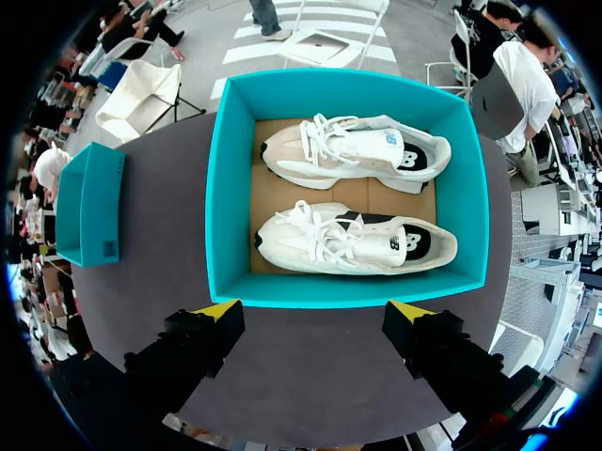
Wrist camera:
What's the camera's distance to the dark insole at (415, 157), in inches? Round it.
11
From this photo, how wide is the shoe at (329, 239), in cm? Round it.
8
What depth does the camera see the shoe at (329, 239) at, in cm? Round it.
25
